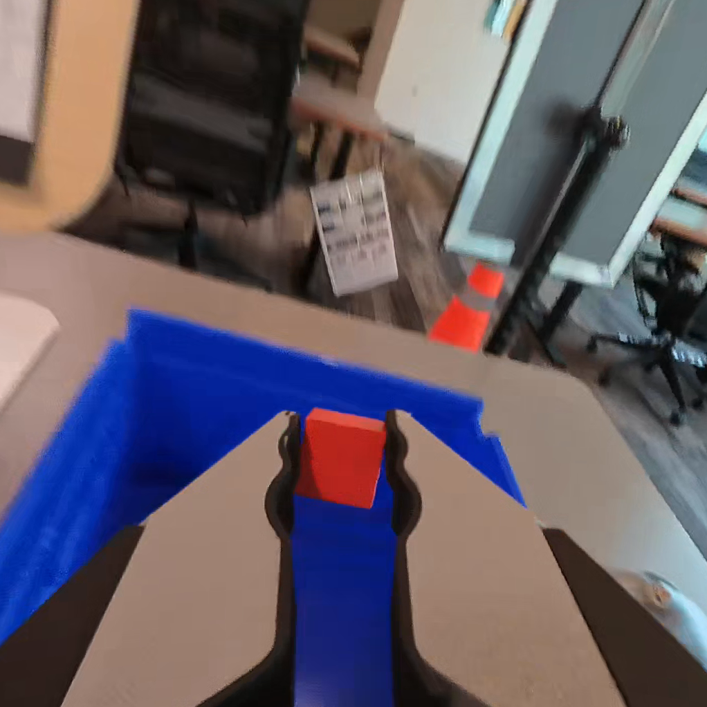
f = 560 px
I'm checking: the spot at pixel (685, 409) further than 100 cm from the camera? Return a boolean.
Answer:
True
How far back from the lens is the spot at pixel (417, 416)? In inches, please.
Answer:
13.7 in
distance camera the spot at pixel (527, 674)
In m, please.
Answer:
0.063 m
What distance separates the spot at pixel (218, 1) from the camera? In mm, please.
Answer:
1643 mm
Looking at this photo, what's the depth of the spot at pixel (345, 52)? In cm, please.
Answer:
383.8 cm
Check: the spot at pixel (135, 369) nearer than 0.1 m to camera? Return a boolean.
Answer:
False
